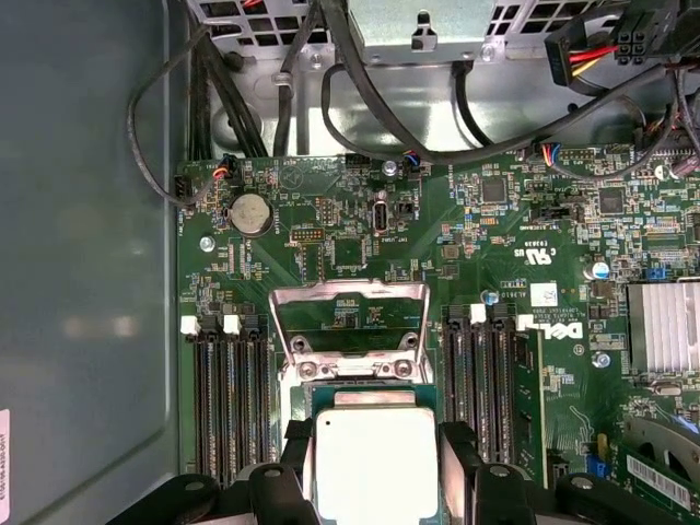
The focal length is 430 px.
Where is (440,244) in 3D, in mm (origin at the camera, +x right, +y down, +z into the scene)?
(45, -12, 217)

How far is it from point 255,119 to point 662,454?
24.5 centimetres

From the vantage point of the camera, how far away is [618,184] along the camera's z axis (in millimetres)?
215

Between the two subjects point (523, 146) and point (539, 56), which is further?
point (539, 56)

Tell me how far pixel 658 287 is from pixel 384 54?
0.557ft

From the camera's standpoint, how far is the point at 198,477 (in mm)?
106

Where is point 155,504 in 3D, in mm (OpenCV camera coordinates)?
(-43, 52, 95)

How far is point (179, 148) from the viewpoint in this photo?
230 mm

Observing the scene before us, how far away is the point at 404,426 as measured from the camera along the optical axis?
0.145 m

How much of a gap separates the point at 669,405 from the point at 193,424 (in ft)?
0.772

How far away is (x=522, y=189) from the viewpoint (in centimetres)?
21.7

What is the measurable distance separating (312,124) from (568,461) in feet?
0.712

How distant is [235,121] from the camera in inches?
9.21

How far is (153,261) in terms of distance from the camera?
20.3 cm

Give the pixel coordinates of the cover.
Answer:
(377, 290)

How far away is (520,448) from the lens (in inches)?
7.93

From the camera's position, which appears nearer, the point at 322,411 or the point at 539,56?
the point at 322,411

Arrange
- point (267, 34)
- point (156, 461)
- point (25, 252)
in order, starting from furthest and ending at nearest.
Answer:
point (267, 34), point (156, 461), point (25, 252)
